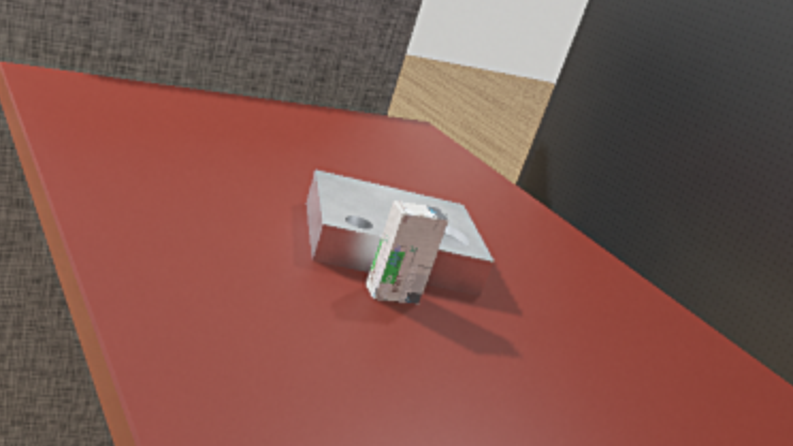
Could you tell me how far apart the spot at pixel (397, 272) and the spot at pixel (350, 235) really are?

Approx. 5.4 cm.

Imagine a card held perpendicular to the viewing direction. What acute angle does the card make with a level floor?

Approx. 69°.

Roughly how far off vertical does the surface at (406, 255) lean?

Approx. 0°.

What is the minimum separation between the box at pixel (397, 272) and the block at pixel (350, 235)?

Approx. 1.7 cm.

